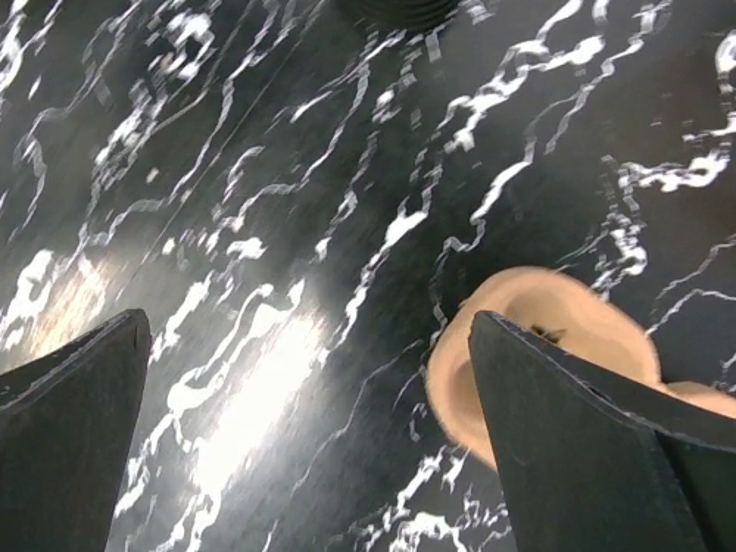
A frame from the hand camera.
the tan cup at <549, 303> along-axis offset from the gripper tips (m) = 0.10
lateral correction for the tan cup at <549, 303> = right
